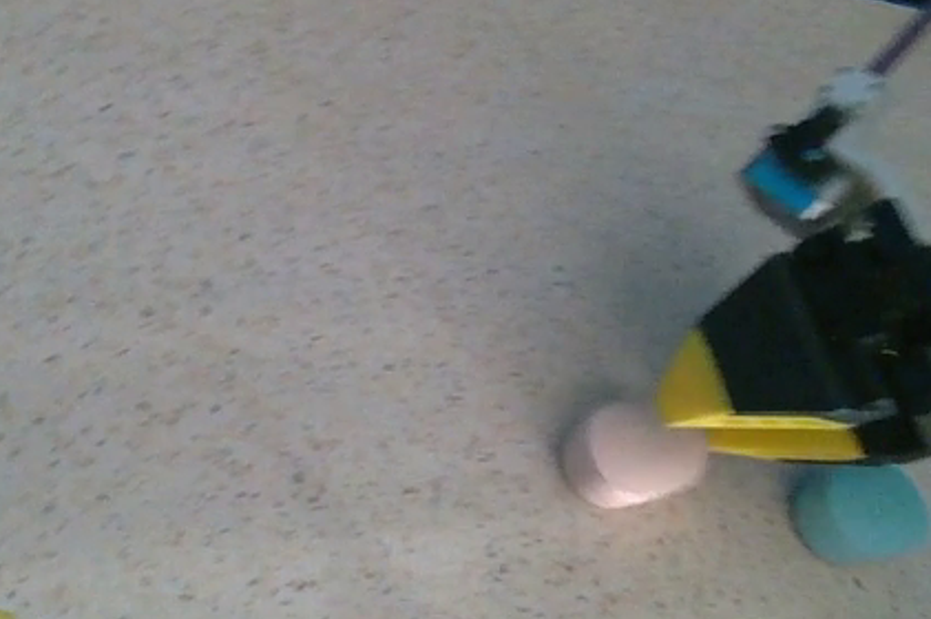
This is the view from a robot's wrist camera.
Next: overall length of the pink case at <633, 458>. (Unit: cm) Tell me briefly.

Around 6.1 centimeters long.

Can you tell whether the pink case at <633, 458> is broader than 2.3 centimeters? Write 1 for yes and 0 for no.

1

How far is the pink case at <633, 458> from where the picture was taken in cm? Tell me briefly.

The camera is 33.8 centimeters from the pink case at <633, 458>.

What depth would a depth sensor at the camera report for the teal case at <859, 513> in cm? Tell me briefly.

About 36.6 centimeters.

